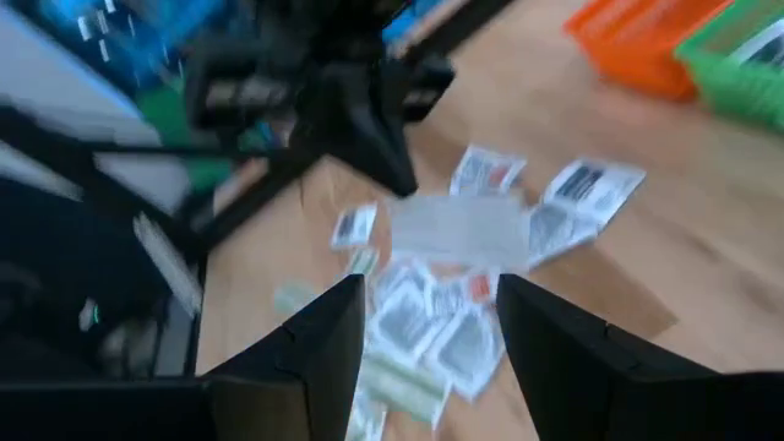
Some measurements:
Range to the green basket @ 741,87? A rough figure will do. Answer: 23cm
Is the orange basket @ 630,32 less than 30cm from where the fingers end? Reply YES or NO. Answer: NO
In the image from the wrist camera, what shift lines the gripper up on the green basket @ 741,87? A rough figure will do. Answer: 19cm to the right and 5cm up
What is the remaining forward travel for the fingers to reach the white printed packet @ 488,170? A rough figure will do. Answer: 26cm
State the lateral offset of the white printed packet @ 488,170 with respect to the gripper tips. A rough figure will do. Answer: 7cm to the right
